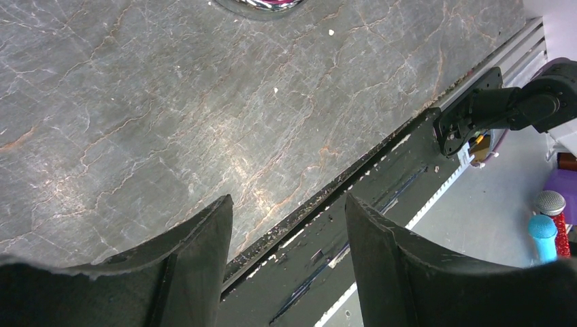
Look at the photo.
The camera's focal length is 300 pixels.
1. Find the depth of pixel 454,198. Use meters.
It's roughly 0.490 m from the lens.
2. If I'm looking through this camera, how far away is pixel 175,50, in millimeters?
Looks like 248 mm.
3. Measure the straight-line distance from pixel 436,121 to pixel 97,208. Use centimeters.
Estimated: 43.4 cm.
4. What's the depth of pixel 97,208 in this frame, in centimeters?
Estimated at 23.0 cm.
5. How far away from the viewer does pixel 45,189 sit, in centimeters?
Pixel 45,189 sits about 21.2 cm away.
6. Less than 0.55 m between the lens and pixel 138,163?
Yes.
